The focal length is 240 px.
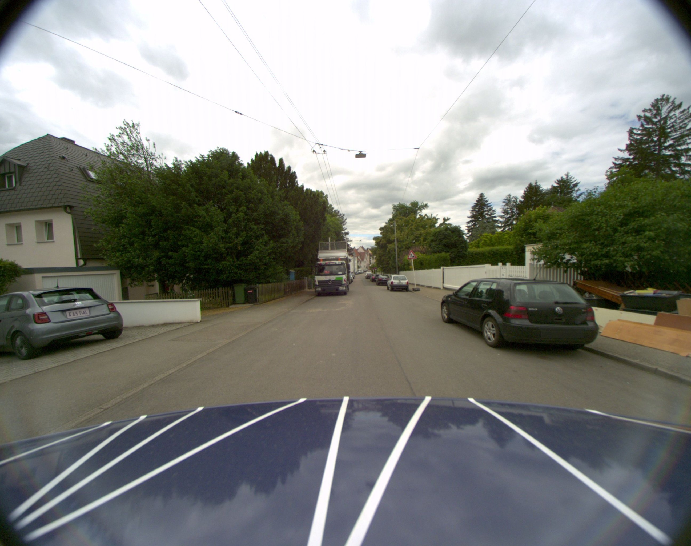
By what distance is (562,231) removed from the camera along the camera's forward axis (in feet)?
26.8

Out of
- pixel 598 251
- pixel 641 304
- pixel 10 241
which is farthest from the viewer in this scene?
pixel 10 241

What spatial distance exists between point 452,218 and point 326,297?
30686mm

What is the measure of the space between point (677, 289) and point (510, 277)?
4.43 meters

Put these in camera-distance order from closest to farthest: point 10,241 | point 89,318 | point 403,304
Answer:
point 89,318
point 403,304
point 10,241

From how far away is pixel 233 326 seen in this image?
316 inches

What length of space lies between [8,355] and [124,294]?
8642 mm

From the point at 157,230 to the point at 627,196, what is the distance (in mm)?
17070

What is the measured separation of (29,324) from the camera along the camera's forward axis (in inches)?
200

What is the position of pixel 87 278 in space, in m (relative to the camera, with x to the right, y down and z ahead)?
(-10.87, 0.11, 10.17)

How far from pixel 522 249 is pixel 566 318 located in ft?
69.4

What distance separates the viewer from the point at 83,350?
616cm

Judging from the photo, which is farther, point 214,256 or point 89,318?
point 214,256

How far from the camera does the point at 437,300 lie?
1394 centimetres

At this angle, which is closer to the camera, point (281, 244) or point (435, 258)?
point (281, 244)

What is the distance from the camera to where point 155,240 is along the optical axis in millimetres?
11209

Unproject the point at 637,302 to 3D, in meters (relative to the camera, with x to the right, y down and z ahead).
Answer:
(6.07, 0.55, 5.08)

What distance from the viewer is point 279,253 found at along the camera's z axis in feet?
42.4

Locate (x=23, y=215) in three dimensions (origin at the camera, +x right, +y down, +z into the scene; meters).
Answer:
(-17.92, -3.34, 13.46)

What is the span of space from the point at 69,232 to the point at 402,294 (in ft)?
64.7

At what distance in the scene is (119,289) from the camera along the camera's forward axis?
11.4m

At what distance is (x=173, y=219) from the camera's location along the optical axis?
10424 millimetres

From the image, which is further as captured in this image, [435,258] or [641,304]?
[435,258]
